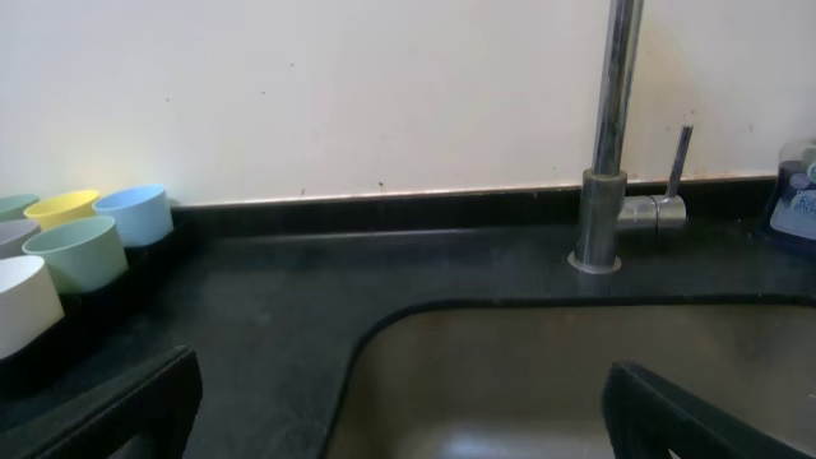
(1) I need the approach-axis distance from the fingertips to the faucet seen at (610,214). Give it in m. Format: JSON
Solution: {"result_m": 0.264}
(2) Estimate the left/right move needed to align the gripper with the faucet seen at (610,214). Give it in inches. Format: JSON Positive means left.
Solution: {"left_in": -6.9}
